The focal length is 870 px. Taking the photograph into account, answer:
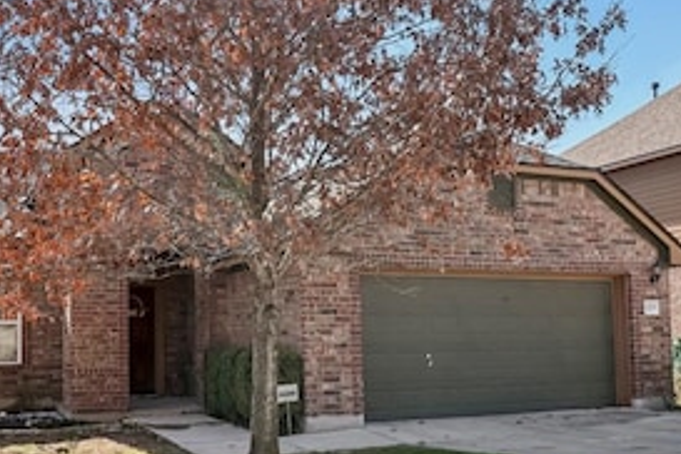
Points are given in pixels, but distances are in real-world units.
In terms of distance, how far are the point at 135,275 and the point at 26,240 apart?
2.87m

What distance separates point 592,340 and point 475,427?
3.49 metres

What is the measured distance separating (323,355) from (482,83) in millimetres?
6110

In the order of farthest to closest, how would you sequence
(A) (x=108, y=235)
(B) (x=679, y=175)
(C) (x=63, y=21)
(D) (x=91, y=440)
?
(B) (x=679, y=175) → (D) (x=91, y=440) → (A) (x=108, y=235) → (C) (x=63, y=21)

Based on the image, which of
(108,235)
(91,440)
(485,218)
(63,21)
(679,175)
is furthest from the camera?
(679,175)

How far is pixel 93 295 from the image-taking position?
14.2 m

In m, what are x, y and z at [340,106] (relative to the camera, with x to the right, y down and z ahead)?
(-0.01, -1.02, 7.36)

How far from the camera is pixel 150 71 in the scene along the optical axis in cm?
721

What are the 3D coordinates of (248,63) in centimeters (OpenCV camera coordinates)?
(-77, -135, 718)

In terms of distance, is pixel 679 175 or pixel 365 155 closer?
pixel 365 155

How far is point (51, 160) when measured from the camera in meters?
7.88

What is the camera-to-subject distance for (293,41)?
23.4 feet

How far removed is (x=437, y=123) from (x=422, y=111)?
191 millimetres

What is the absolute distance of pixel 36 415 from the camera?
552 inches

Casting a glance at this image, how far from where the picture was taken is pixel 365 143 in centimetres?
750

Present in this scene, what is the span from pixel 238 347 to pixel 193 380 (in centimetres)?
359

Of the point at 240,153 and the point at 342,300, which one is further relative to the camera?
the point at 342,300

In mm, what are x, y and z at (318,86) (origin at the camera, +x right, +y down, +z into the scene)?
(-198, -1179, 7314)

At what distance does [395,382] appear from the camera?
42.6 ft

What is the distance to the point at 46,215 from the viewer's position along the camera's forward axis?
8375mm

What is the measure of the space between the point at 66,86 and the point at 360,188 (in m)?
2.61

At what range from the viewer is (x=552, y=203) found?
14.4 metres

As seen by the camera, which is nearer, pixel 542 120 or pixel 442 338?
pixel 542 120
